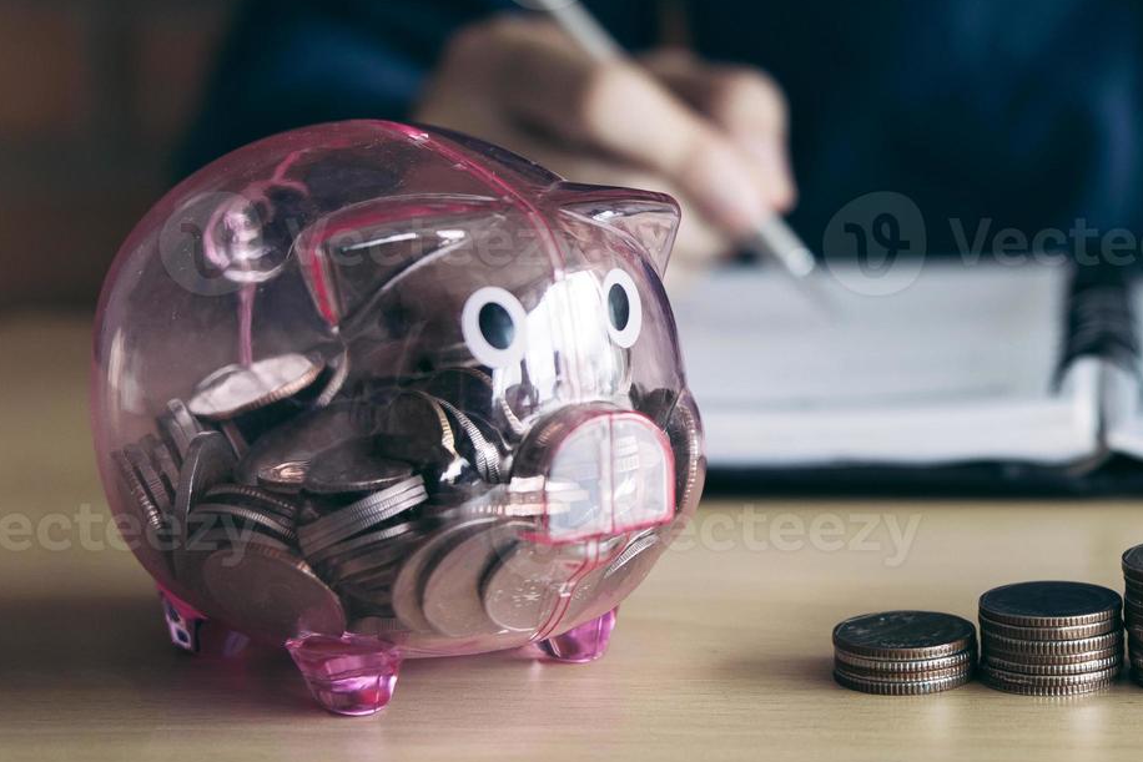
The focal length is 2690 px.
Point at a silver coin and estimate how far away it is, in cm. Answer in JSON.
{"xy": [273, 595], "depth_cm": 40.3}
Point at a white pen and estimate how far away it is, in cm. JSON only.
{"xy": [608, 53], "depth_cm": 63.2}
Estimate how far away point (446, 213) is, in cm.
40.5
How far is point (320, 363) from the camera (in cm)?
39.9
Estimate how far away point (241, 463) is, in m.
0.40
